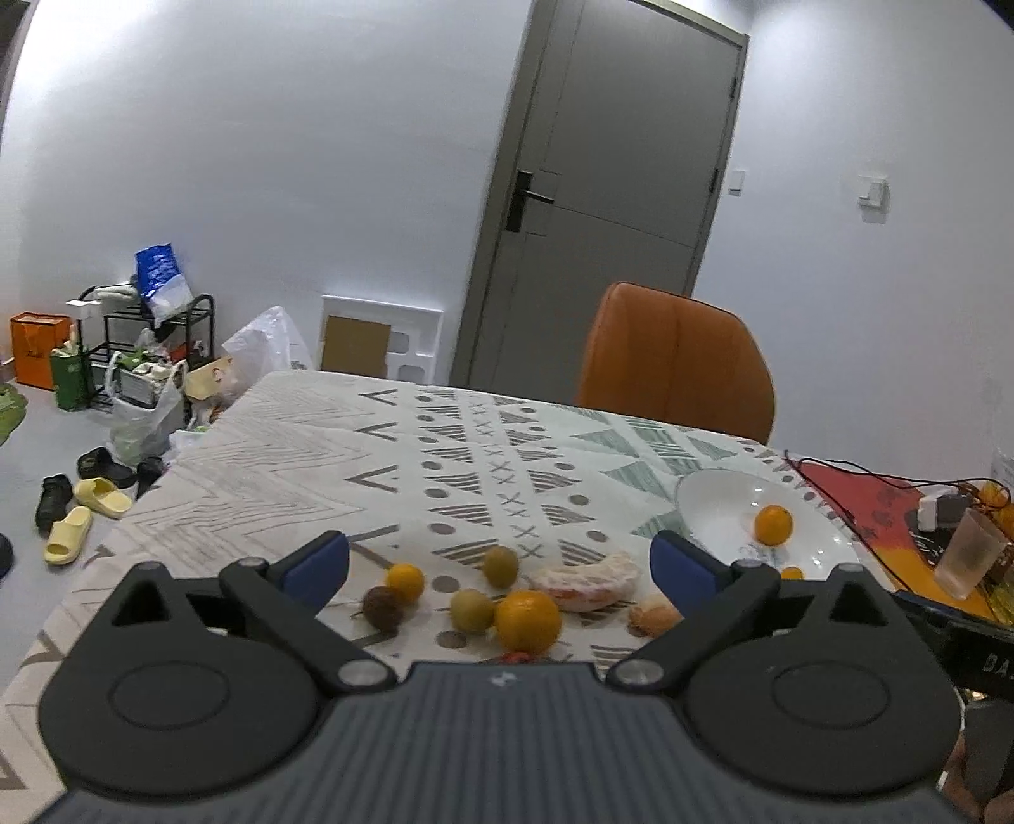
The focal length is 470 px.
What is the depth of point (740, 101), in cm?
141.4
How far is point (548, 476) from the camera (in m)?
0.429
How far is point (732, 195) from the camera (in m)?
1.520
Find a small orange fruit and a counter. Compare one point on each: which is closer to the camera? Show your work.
Small orange fruit: pixel (405, 580), depth ≈ 26.6 cm
Counter: pixel (406, 457), depth ≈ 41.7 cm
Depths: 26.6 < 41.7
Closer: small orange fruit
